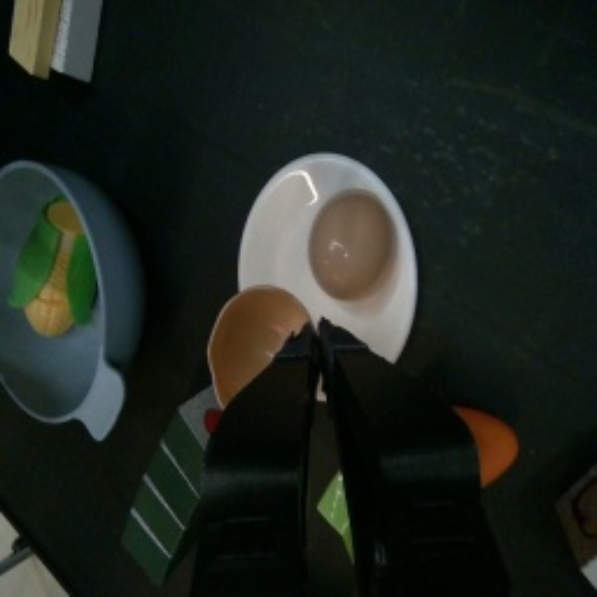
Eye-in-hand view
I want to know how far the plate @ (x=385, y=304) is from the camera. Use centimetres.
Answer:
18.6 cm.
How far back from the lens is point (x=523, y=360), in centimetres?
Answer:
Close to 16.8 cm.
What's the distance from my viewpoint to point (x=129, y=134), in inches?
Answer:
Approximately 10.2 in.
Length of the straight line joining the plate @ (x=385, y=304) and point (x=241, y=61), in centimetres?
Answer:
Best guess: 13.5 cm.
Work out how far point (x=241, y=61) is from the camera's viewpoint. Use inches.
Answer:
I'd estimate 8.4 in.
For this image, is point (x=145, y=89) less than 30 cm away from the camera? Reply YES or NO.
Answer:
YES
